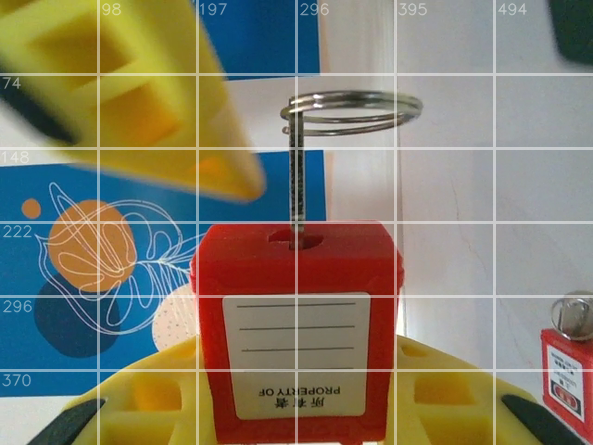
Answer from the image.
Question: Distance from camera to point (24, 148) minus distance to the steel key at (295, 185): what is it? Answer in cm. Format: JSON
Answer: {"value_cm": 56.2}

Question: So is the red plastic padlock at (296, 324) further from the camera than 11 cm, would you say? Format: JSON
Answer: {"value": false}

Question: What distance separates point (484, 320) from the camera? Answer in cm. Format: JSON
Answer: {"value_cm": 32.7}

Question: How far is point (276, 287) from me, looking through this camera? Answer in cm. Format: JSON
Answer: {"value_cm": 6.5}

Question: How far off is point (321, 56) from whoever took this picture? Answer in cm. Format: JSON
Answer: {"value_cm": 61.0}

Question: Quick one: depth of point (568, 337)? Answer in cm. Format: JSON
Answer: {"value_cm": 19.1}

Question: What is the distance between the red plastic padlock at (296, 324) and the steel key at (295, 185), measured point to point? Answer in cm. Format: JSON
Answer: {"value_cm": 2.6}

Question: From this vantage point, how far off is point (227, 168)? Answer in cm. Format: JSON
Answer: {"value_cm": 6.8}

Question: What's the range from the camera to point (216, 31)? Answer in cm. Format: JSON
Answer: {"value_cm": 61.6}

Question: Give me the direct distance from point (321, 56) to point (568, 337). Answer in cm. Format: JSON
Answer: {"value_cm": 54.8}

